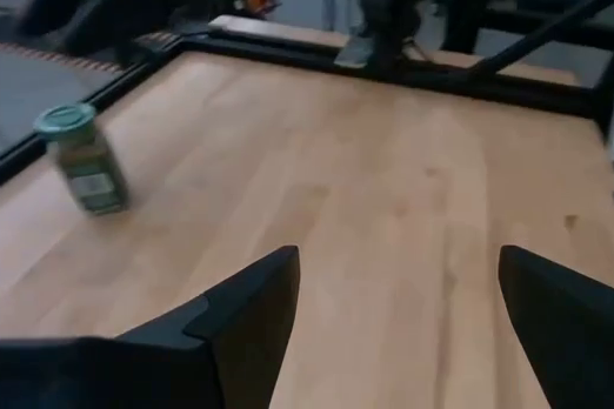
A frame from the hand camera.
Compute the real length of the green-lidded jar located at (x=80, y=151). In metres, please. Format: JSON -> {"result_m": 0.11}
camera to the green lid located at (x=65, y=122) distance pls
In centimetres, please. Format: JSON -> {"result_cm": 33}
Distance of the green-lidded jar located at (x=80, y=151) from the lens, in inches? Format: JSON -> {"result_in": 14}
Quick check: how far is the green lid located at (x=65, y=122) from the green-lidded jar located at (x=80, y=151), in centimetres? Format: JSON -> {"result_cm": 3}
